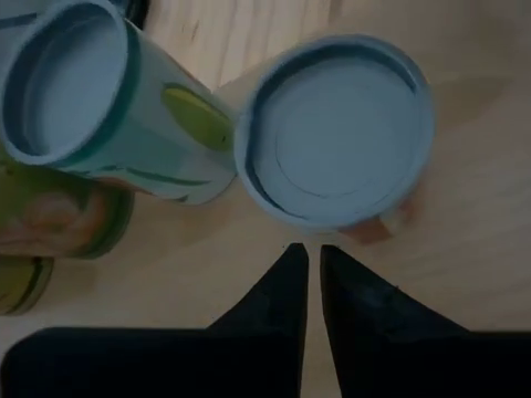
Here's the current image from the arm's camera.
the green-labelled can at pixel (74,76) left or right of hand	Left.
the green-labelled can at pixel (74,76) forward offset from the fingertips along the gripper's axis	4.3 cm.
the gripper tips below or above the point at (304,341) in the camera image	Above.
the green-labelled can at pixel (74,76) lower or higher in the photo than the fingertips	Higher.
